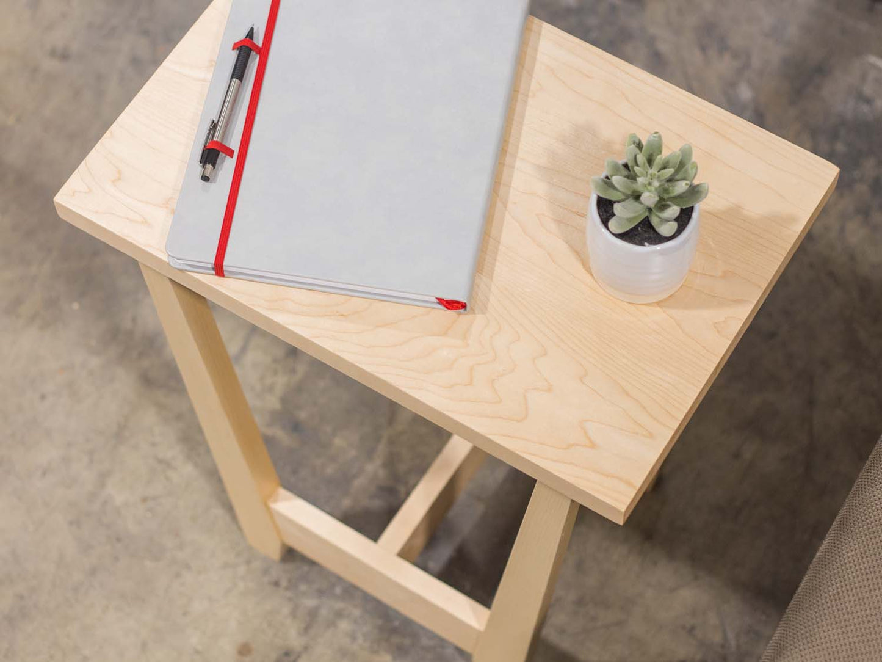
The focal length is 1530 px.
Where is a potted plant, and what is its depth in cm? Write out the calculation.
Pixel: (645, 221)
Edges: (630, 301), (659, 133)
Span in pixels = sqrt((659 - 630)**2 + (301 - 133)**2) = 170 px
True span ~ 13.3 cm
Distance from the camera = focal length * true span / span in pixels = 1530 * 13.3 / 170 = 119.7 cm
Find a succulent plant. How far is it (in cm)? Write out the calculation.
Pixel: (650, 185)
Edges: (600, 197), (697, 171)
Span in pixels = sqrt((697 - 600)**2 + (197 - 171)**2) = 100 px
True span ~ 7.7 cm
Distance from the camera = focal length * true span / span in pixels = 1530 * 7.7 / 100 = 117.8 cm
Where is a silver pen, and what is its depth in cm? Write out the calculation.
Pixel: (226, 110)
Edges: (203, 181), (252, 25)
Span in pixels = sqrt((252 - 203)**2 + (181 - 25)**2) = 164 px
True span ~ 14.1 cm
Distance from the camera = focal length * true span / span in pixels = 1530 * 14.1 / 164 = 131.5 cm
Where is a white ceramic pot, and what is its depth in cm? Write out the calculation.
Pixel: (639, 261)
Edges: (588, 255), (689, 265)
Span in pixels = sqrt((689 - 588)**2 + (265 - 255)**2) = 101 px
True span ~ 8.1 cm
Distance from the camera = focal length * true span / span in pixels = 1530 * 8.1 / 101 = 122.7 cm
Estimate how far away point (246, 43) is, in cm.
134.3
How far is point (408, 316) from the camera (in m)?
1.27
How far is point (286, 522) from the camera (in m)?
1.74
